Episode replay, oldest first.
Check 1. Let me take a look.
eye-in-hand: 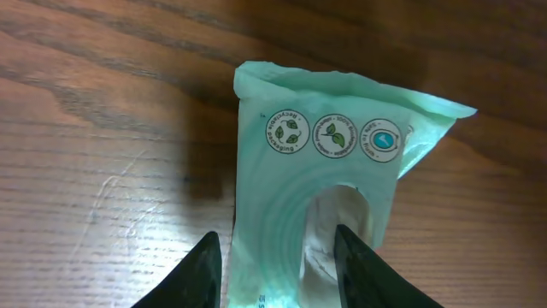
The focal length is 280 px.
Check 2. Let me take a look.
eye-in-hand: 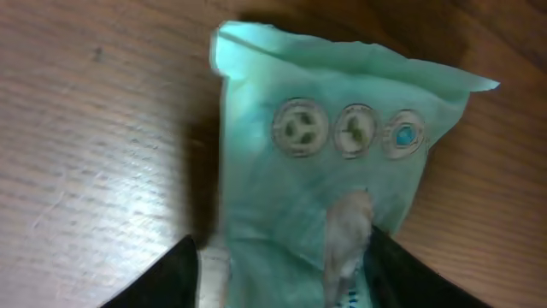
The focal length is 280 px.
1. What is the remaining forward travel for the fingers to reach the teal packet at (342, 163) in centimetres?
0.6 cm
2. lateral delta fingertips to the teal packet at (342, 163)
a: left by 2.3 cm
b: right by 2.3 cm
b
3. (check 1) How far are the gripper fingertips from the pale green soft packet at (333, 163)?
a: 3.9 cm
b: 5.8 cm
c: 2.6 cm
a
